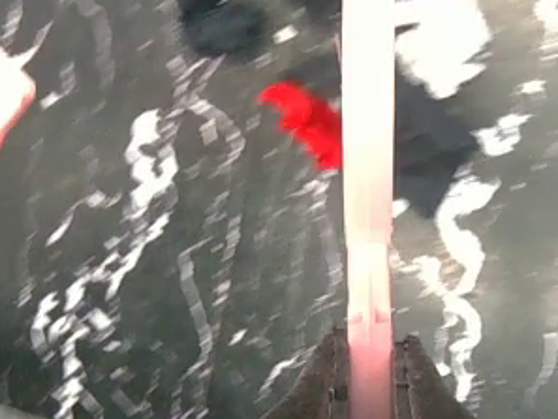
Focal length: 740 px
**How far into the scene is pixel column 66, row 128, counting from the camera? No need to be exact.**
Roughly 17 inches.

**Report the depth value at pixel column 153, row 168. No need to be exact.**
The camera is 16 inches from pixel column 153, row 168.

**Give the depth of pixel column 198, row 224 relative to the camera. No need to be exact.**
Looks like 16 inches.

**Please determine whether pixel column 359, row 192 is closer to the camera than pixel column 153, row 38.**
yes

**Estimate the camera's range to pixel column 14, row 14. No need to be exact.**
Estimated at 16 inches.

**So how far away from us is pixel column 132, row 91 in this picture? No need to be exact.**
Around 16 inches.

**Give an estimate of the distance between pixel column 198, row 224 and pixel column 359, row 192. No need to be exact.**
Best guess: 11 inches.

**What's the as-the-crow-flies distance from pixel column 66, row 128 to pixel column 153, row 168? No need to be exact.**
I get 2 inches.

